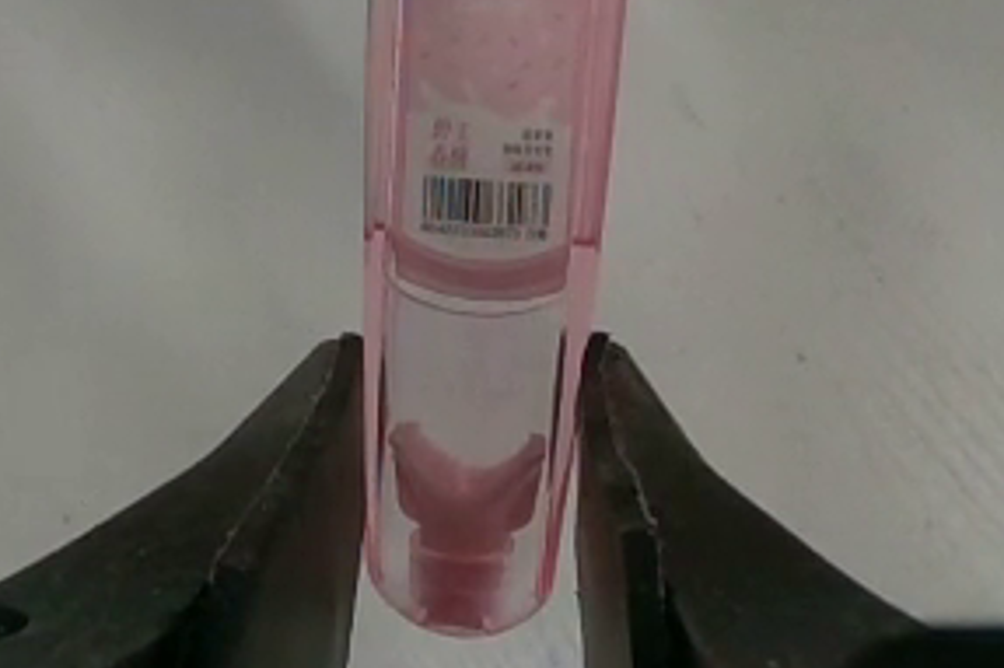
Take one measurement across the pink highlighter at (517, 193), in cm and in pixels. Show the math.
Physical span ≈ 2.4 cm
Endpoints: (369, 185), (603, 198)
Apparent span = √((603 - 369)² + (198 - 185)²) = 234 px
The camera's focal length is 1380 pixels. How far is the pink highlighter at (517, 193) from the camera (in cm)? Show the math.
Depth = focal length · physical span / apparent span = 1380 · 2.4 / 234 = 14.2 cm
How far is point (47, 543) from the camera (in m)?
0.32
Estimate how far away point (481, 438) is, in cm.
14.0
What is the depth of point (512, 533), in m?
0.14
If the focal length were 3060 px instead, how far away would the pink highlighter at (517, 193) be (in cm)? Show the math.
Depth = focal length · physical span / apparent span = 3060 · 2.4 / 234 = 31.4 cm
